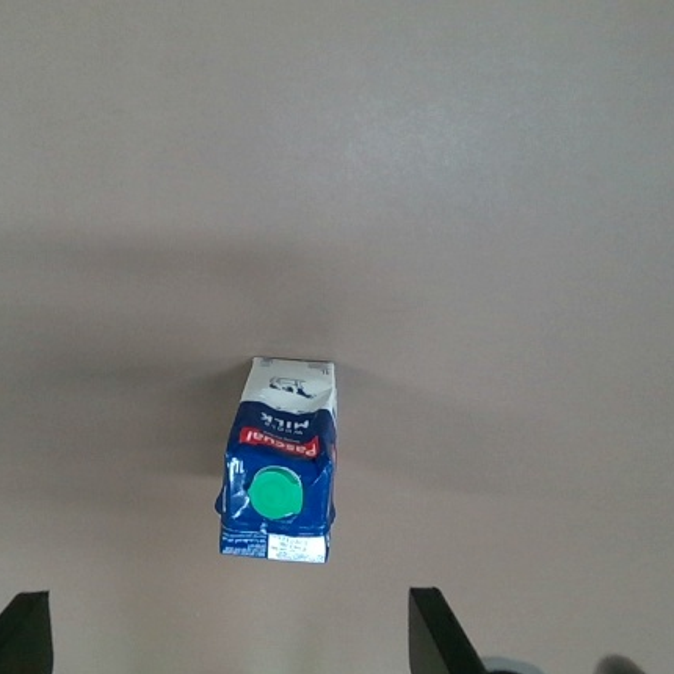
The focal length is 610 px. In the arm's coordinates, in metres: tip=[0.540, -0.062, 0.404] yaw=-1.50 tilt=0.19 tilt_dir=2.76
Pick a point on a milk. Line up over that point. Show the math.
Milk: at (279, 464)
Where the gripper would land: (291, 316)
Offset right in the image ≈ 0.000 m
Offset up in the image ≈ -0.060 m
Image right, in the arm's axes = (cos(yaw), sin(yaw)) = (cos(-1.50), sin(-1.50)) = (0.071, -0.997)
Image up, in the arm's axes = (-sin(yaw), cos(yaw)) = (0.997, 0.071)
Move = offset right · image right + offset up · image up = 0.000 · (0.071, -0.997) + (-0.060) · (0.997, 0.071) = (-0.060, -0.004) m
New position = tip + move = (0.540, -0.062) + (-0.060, -0.004) = (0.480, -0.066) m
Length of the move = √((-0.060)² + (-0.004)²) = 0.060 m
Lined up before the move (within 0.02 m)? 0.060 ≥ 0.02, so no
